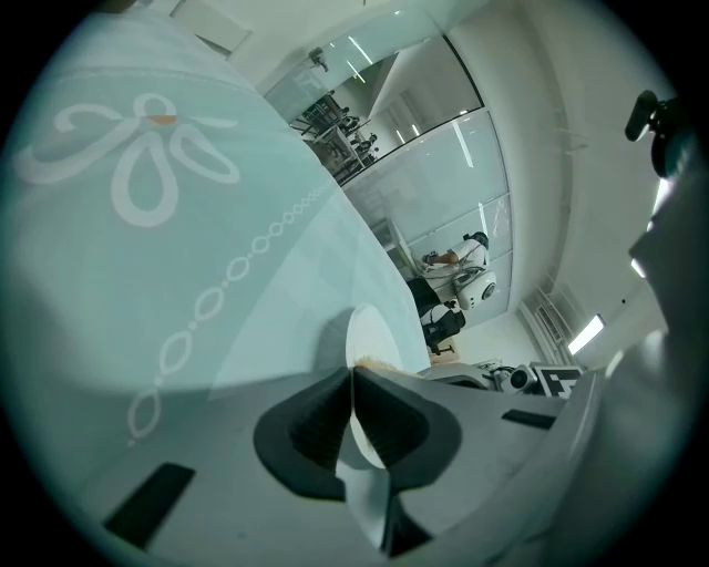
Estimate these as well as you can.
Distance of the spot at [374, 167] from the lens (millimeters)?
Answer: roughly 1554 millimeters
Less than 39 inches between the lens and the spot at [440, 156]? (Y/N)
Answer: N
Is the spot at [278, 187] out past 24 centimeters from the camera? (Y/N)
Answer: N
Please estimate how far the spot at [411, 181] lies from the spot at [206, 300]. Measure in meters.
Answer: roughly 2.038 meters
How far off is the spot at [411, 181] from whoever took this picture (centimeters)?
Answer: roughly 162.5 centimeters
